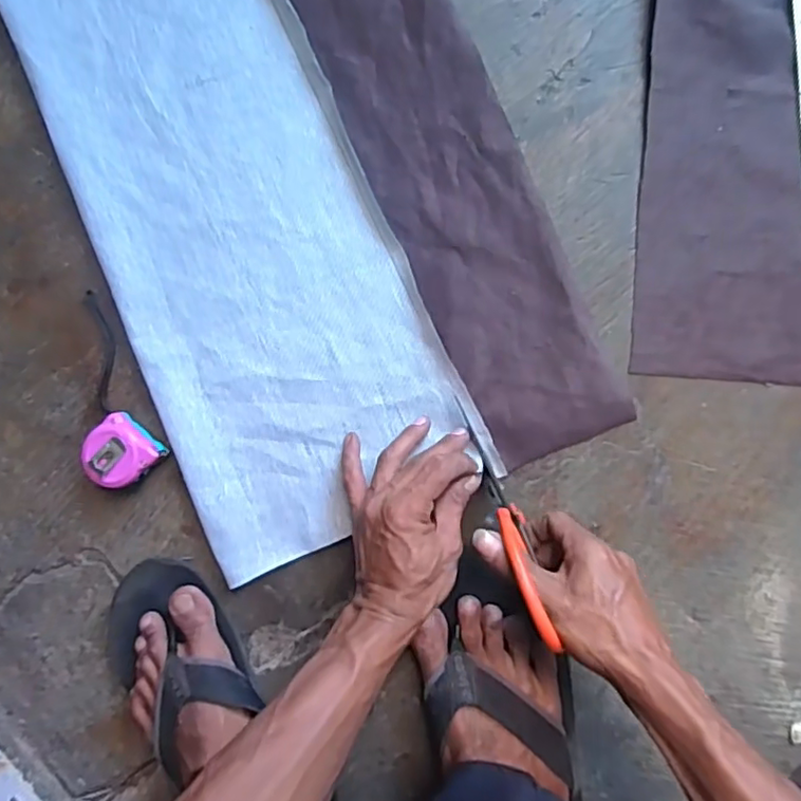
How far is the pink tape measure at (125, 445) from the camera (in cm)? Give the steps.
Edges: (144, 427), (91, 481)
True size ≈ 6.7 cm
Size in pixels = √((144 - 91)² + (481 - 427)²) = 76 px
Focal length ≈ 630 px
Depth = focal length · true size / size in pixels = 630 · 6.7 / 76 = 55.5 cm
